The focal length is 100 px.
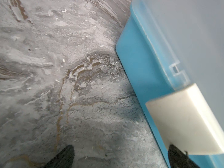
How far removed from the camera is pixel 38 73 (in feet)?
0.398

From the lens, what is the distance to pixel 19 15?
13.5 cm

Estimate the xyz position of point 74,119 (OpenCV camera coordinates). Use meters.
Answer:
(-0.041, 0.036, 0.119)

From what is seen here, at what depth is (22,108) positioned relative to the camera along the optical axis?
107 mm

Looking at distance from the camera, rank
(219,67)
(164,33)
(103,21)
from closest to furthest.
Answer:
(219,67)
(164,33)
(103,21)

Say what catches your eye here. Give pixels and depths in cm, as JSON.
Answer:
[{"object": "white latch", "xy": [186, 121], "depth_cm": 7.5}]

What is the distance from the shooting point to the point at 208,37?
66 millimetres

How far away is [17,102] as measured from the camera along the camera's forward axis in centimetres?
10.7

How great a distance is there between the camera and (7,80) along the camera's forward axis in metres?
0.110

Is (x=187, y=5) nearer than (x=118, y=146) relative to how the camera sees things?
Yes

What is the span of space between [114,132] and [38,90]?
0.095 meters

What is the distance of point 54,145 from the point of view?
10.5 centimetres

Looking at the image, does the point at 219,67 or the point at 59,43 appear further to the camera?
the point at 59,43

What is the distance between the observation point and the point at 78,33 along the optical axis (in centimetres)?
15.8

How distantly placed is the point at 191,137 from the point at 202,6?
0.091 metres

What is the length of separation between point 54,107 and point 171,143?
0.121 meters

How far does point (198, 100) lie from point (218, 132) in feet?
0.080

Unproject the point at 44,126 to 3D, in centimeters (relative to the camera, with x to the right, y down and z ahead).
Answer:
(-6.5, 3.9, 10.8)
